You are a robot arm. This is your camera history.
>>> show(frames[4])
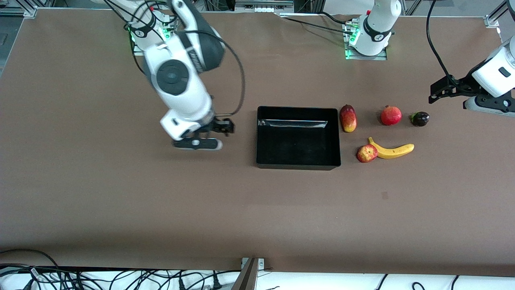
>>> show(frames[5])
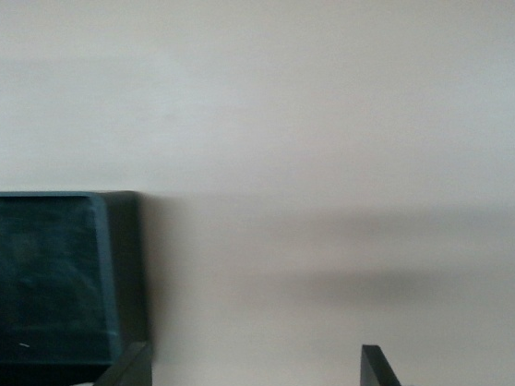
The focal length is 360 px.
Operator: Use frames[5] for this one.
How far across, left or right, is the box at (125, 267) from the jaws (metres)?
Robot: left by 0.159
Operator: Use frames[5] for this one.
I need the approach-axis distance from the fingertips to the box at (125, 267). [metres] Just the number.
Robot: 0.222
